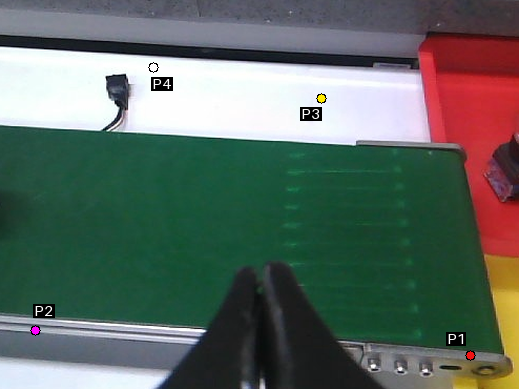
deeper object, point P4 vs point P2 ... Point P4.
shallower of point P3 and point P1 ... Point P1.
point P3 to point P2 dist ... 33 cm.
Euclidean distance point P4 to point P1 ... 41 cm.
